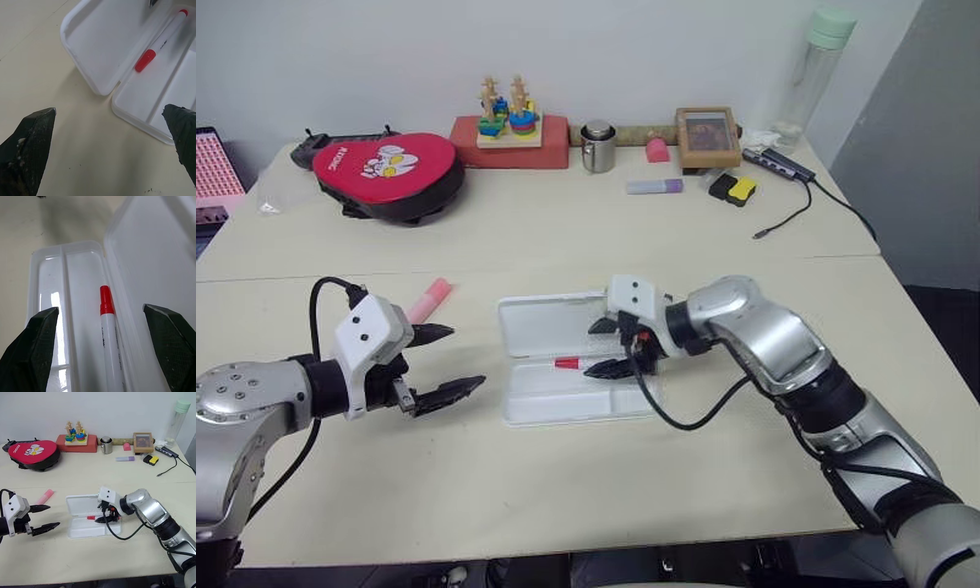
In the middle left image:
So how far away from us is the red marker at x=109, y=331 in this picture? (in meters)

around 0.151 meters

how far apart the point at x=85, y=364 and the red marker at x=109, y=331
(in meters)

around 0.037 meters

How far from the camera would you say the point at x=118, y=327 is? (in meters)

around 0.158 meters

please estimate depth for the point at x=110, y=208
(in meters)

around 0.261 meters

Depth estimate for the point at x=129, y=262, please. (in meters)

around 0.158 meters

Please report the distance between the lens and the point at x=105, y=310. (in meters)

around 0.157 meters

What's farther from the viewpoint: the point at x=162, y=318 or the point at x=85, y=364?

the point at x=85, y=364

